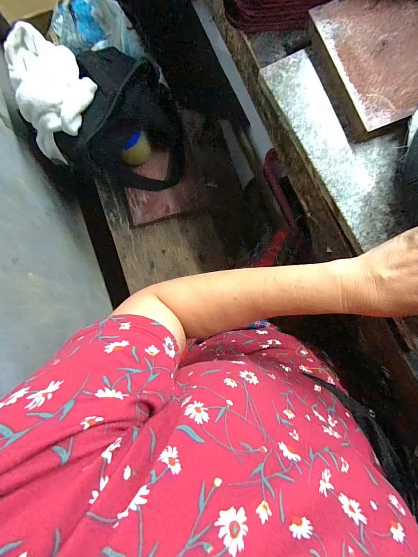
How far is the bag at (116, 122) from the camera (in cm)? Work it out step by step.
Endpoints: (117, 49), (117, 184)
True size ~ 28.1 cm
Size in pixels = 184 - 49 = 135 px
Focal length ~ 260 px
Depth = focal length * true size / size in pixels = 260 * 28.1 / 135 = 54.1 cm
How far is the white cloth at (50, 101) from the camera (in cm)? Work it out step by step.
Endpoints: (18, 22), (77, 134)
True size ~ 25.7 cm
Size in pixels = sqrt((77 - 18)**2 + (134 - 22)**2) = 127 px
Depth = focal length * true size / size in pixels = 260 * 25.7 / 127 = 52.6 cm
